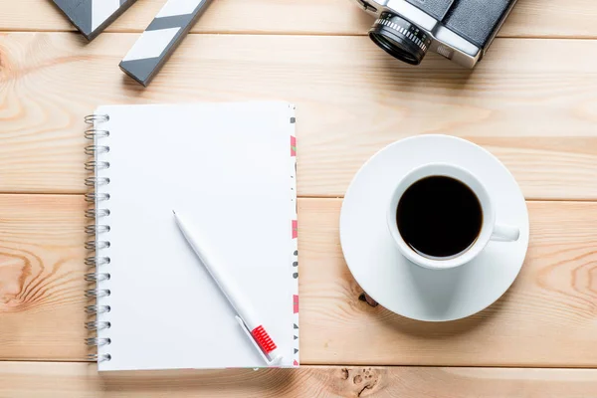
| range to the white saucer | 763mm. |
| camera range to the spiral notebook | 796mm. |
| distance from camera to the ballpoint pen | 783mm. |
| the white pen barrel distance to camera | 785mm. |
